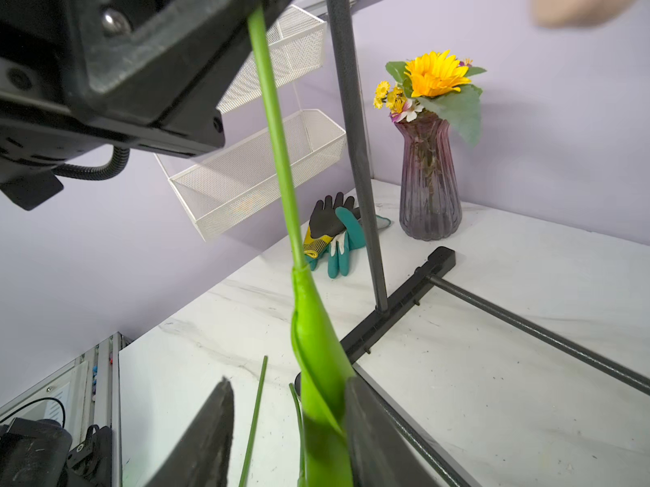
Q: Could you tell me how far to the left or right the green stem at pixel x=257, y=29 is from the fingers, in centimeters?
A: 1.0 to the left
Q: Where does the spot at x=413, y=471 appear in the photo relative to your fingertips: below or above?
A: below
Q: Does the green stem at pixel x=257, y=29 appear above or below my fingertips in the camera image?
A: above
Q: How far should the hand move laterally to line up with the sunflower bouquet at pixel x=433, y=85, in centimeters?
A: 17.6 to the right
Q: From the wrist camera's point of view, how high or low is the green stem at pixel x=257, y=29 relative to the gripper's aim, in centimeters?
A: 10.4 up
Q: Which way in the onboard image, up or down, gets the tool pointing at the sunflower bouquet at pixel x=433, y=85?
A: up
